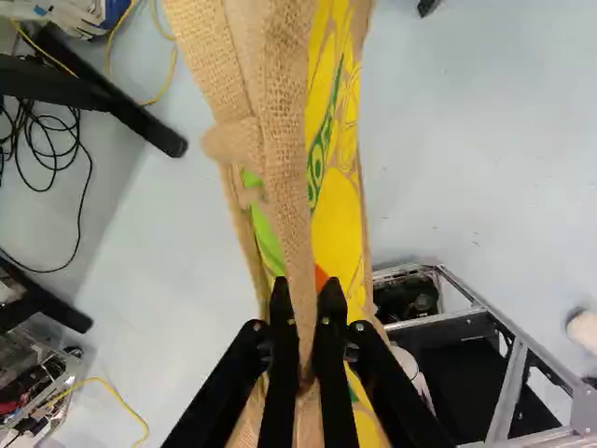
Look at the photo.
The extra depth of the spot at pixel (224,360) over the spot at pixel (266,417) is 2.2 cm.
Between the spot at pixel (76,192) and the spot at pixel (224,360), the distance is 105.5 cm.
The distance between the lens and the spot at pixel (287,435) is 7.9 cm.
The range from the camera to the spot at pixel (76,192) is 78.0 cm.
The distance of the spot at pixel (287,435) from the spot at pixel (509,123) is about 91.6 cm.
The real-world distance between the spot at pixel (266,417) and the spot at pixel (69,329) is approximately 141.2 cm.
